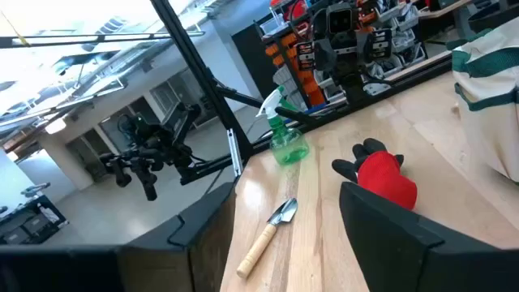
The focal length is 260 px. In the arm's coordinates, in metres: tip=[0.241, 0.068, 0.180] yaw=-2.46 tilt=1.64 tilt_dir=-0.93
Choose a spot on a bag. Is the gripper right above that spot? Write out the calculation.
Bag: pixel (485, 57)
Where the gripper would land: below the picture
Gap right in the picture ~ 0.204 m
Gap up in the picture ~ 0.158 m
Picture right, in the arm's axes = (cos(yaw), sin(yaw)) = (cos(-2.46), sin(-2.46)) = (-0.777, -0.630)
Picture up, in the arm's axes = (-sin(yaw), cos(yaw)) = (0.630, -0.777)
Move = gap right * picture right + gap up * picture up = 0.204 * (-0.777, -0.630) + 0.158 * (0.630, -0.777) = (-0.059, -0.251) m
Goal = tip + move = (0.241, 0.068) + (-0.059, -0.251) = (0.182, -0.183) m
Distance to move = sqrt((-0.059)**2 + (-0.251)**2) = 0.258 m
Lined up (within 0.02 m)? 0.258 >= 0.02, so no
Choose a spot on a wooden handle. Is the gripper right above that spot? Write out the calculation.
Wooden handle: pixel (247, 264)
Where the gripper would land: below the picture
Gap right in the picture ~ -0.130 m
Gap up in the picture ~ 0.207 m
Picture right, in the arm's axes = (cos(yaw), sin(yaw)) = (cos(-2.46), sin(-2.46)) = (-0.777, -0.630)
Picture up, in the arm's axes = (-sin(yaw), cos(yaw)) = (0.630, -0.777)
Move = gap right * picture right + gap up * picture up = -0.130 * (-0.777, -0.630) + 0.207 * (0.630, -0.777) = (0.231, -0.079) m
Goal = tip + move = (0.241, 0.068) + (0.231, -0.079) = (0.472, -0.011) m
Distance to move = sqrt(0.231**2 + (-0.079)**2) = 0.244 m
Lined up (within 0.02 m)? 0.244 >= 0.02, so no
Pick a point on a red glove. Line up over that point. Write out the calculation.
Red glove: pixel (381, 178)
Where the gripper would land: below the picture
Gap right in the picture ~ 0.080 m
Gap up in the picture ~ 0.190 m
Picture right, in the arm's axes = (cos(yaw), sin(yaw)) = (cos(-2.46), sin(-2.46)) = (-0.777, -0.630)
Picture up, in the arm's axes = (-sin(yaw), cos(yaw)) = (0.630, -0.777)
Move = gap right * picture right + gap up * picture up = 0.080 * (-0.777, -0.630) + 0.190 * (0.630, -0.777) = (0.058, -0.198) m
Goal = tip + move = (0.241, 0.068) + (0.058, -0.198) = (0.299, -0.130) m
Distance to move = sqrt(0.058**2 + (-0.198)**2) = 0.206 m
Lined up already (within 0.02 m)? 0.206 >= 0.02, so no
